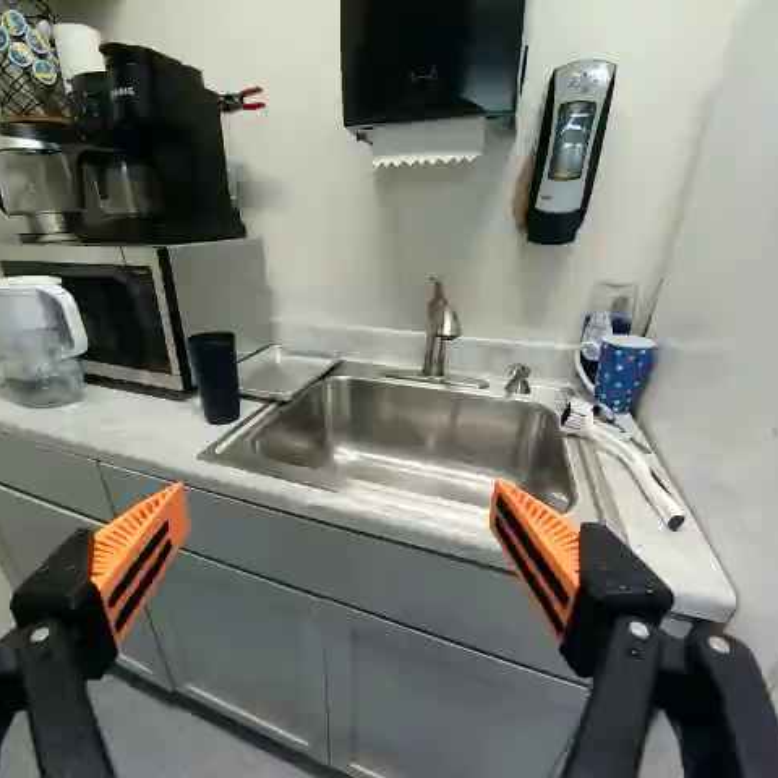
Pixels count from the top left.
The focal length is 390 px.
How wide does the dark cup measure? Reply in plain English. Approximately 3 in.
what depth is the dark cup at
Reply in plain English. It's about 29 in away.
How far is the tray from where the picture was taken? Reply in plain English. 40 in or so.
